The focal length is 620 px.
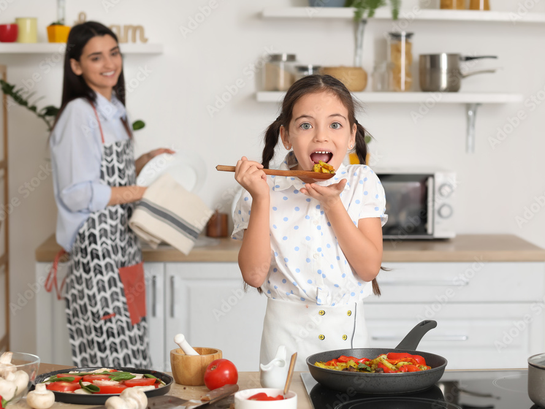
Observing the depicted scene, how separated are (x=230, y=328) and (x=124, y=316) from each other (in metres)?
0.43

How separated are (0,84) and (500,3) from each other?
2.15 metres

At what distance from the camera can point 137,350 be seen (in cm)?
214

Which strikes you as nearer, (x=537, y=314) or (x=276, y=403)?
(x=276, y=403)

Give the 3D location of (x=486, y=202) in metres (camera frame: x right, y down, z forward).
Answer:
(0.97, -0.01, 2.80)

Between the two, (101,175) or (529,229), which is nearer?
(101,175)

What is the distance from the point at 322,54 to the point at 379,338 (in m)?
1.24

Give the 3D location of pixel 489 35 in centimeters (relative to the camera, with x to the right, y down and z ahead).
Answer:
(96, -75, 273)

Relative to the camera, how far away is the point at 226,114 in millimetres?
2728

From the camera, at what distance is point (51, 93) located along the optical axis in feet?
8.69

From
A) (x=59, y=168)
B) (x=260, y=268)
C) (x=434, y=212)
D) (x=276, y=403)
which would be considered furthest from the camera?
(x=434, y=212)

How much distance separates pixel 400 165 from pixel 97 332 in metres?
1.47

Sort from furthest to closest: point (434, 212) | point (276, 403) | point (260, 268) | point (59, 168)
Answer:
point (434, 212) → point (59, 168) → point (260, 268) → point (276, 403)

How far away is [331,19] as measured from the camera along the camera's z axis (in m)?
2.70

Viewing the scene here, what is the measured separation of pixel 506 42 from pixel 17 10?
6.94 feet

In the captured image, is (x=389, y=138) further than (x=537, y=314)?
Yes

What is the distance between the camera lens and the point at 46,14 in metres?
2.64

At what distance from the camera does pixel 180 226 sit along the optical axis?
2192 mm

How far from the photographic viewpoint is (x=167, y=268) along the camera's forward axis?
7.57 ft

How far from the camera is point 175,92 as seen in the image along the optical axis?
8.90ft

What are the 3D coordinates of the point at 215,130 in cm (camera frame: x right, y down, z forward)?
(-25, -33, 274)

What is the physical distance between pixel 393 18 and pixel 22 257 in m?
1.87

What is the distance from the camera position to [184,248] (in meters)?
2.21
